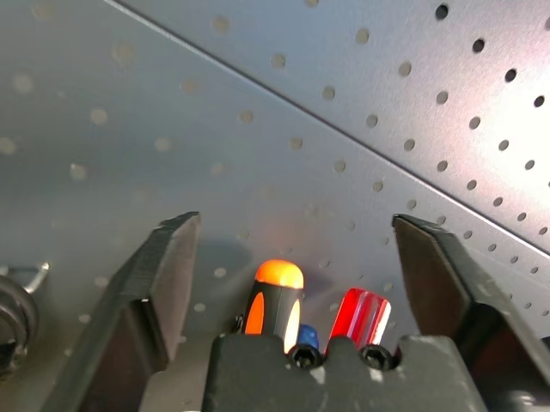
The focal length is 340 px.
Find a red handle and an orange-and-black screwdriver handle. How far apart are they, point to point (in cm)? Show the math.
Red handle: at (361, 313), depth ≈ 15.4 cm
Orange-and-black screwdriver handle: at (275, 293), depth ≈ 16.3 cm
Gap in the image plane ≈ 4.0 cm
Depth gap = 16.3 − 15.4 = 0.9 cm
Straight-line distance = √(gap in the image plane² + depth gap²) = √(4.0² + 0.9²) = 4.1 cm
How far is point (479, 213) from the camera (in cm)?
19.0
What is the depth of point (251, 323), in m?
0.165
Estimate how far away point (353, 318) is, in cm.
15.5
